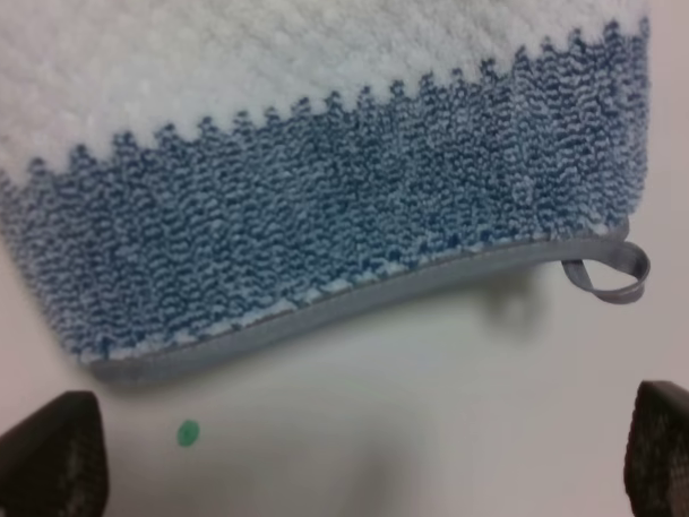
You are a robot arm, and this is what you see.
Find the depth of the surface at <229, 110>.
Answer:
I'd estimate 15.7cm.
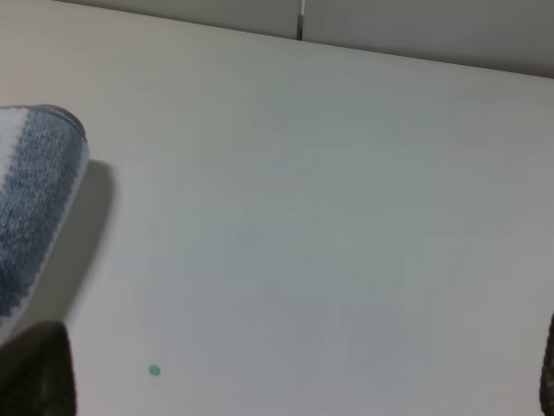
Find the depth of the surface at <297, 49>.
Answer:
I'd estimate 66.1cm.
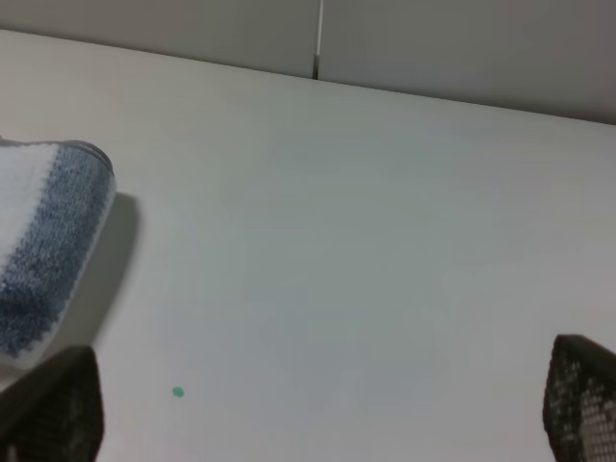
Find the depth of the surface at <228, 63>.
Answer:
I'd estimate 72.3cm.
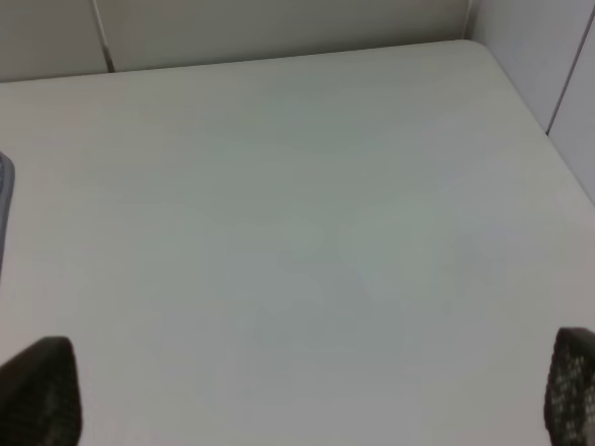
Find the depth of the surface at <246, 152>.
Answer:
I'd estimate 55.8cm.
